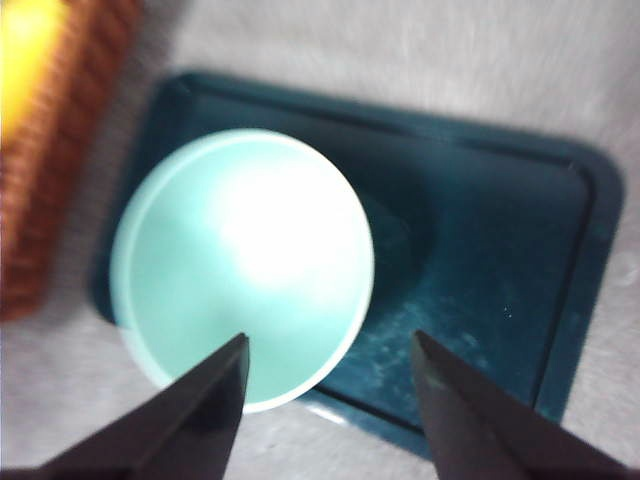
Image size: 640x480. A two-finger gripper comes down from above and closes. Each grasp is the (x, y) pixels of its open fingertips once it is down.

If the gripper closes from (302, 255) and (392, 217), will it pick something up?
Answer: Yes

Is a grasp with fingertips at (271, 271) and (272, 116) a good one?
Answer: Yes

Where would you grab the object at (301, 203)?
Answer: [[269, 258], [292, 132]]

